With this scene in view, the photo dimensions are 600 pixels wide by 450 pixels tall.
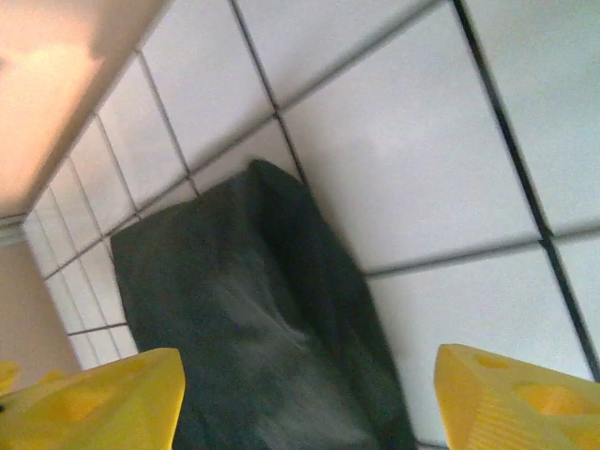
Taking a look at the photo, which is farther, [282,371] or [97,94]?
[97,94]

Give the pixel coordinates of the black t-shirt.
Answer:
[244,320]

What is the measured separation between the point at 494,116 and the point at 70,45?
28.2 cm

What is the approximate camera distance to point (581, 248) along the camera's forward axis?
132mm

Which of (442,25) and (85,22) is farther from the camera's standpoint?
(85,22)

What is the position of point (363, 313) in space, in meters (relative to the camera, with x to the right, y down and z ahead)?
(0.033, 0.044, 0.193)

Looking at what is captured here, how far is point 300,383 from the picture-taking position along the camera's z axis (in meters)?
0.19

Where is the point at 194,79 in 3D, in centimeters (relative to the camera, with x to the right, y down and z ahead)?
(-6.8, -9.6, 23.7)

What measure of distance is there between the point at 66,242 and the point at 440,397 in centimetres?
52.8

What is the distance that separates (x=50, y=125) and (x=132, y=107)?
130mm

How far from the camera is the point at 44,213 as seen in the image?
51.4 centimetres

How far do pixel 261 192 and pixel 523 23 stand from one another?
13.1 centimetres

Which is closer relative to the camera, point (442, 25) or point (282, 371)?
point (442, 25)

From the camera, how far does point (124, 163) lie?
0.33 meters

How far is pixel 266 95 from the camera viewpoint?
0.20 metres

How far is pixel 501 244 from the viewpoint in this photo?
14.9cm

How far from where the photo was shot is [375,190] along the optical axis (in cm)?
17.8

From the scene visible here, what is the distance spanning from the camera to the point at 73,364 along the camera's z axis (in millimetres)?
646
